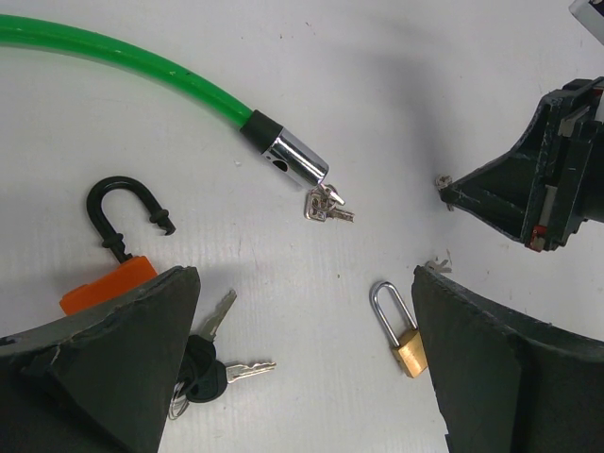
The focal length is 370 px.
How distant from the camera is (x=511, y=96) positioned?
39.5 centimetres

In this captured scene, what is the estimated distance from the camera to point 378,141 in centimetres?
28.9

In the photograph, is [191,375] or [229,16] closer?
[191,375]

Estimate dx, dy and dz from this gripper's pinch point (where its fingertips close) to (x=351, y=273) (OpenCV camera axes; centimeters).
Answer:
(3.5, 1.2, 11.4)

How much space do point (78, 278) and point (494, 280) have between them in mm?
338

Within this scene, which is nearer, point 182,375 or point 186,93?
point 182,375

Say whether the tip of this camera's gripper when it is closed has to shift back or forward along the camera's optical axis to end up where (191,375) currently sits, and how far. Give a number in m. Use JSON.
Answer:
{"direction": "forward", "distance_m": 0.042}

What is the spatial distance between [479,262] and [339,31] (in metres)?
0.235

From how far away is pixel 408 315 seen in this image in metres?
0.280

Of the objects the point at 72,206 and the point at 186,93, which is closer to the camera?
the point at 72,206

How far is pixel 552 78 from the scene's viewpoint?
44.5 centimetres

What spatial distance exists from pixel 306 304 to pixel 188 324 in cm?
11.2

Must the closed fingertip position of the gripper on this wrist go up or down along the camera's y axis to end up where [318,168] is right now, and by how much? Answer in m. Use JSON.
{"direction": "up", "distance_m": 0.056}

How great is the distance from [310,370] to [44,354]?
0.640ft

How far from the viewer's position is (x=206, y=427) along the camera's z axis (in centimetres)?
20.3

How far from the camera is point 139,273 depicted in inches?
6.97

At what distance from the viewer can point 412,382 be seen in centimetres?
28.5

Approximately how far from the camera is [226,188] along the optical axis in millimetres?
221

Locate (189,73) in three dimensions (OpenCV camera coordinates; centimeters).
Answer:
(-6.3, -8.8, 20.6)

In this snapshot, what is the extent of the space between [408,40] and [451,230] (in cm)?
16.9

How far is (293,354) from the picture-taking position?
234 mm

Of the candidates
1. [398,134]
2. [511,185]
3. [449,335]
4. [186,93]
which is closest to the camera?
[449,335]

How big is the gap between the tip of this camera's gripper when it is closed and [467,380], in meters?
0.071

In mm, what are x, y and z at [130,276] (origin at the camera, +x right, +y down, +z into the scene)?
(-81, 22, 174)

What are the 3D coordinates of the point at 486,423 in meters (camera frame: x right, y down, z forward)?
(0.044, 0.046, 0.087)

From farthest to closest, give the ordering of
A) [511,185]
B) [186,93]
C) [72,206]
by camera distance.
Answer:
[511,185] → [186,93] → [72,206]

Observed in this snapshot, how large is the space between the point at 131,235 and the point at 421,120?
0.812 feet
